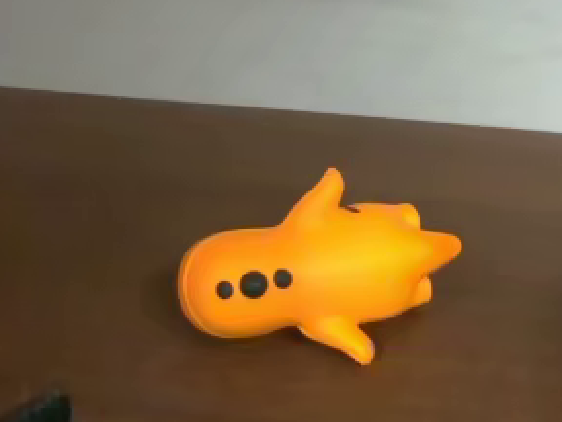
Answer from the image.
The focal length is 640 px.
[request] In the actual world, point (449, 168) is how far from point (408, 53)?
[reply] The distance is about 127 millimeters.
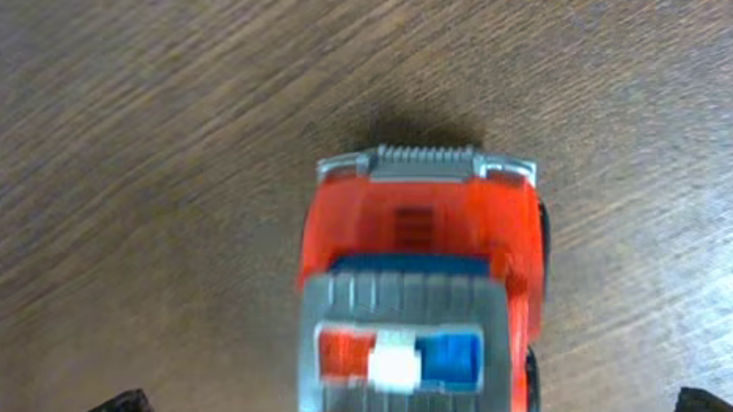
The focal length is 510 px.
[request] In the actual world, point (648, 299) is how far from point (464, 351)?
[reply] The distance is about 89 millimeters.
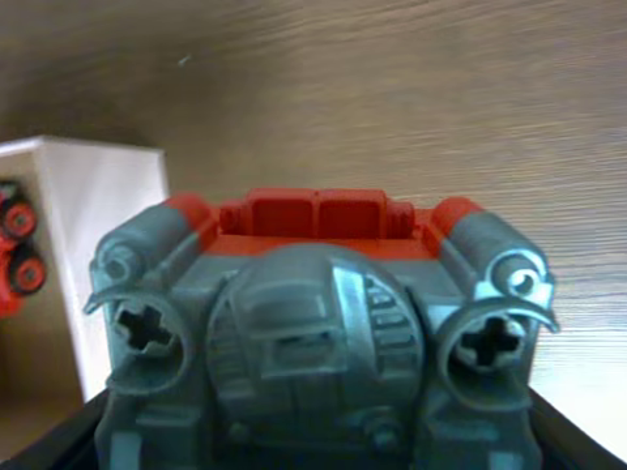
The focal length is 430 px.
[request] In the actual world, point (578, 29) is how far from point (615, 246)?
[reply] The distance is about 123 millimeters.
